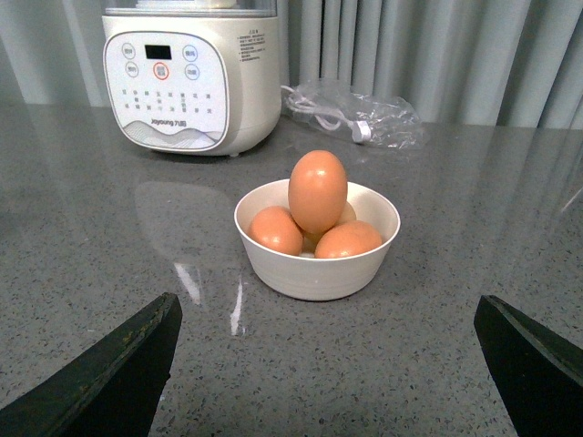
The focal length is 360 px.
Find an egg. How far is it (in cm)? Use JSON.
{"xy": [319, 182], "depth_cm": 24.6}
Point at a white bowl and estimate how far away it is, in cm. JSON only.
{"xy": [298, 277], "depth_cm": 23.1}
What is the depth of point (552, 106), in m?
0.633
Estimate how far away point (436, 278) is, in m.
0.275
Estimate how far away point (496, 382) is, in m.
0.091
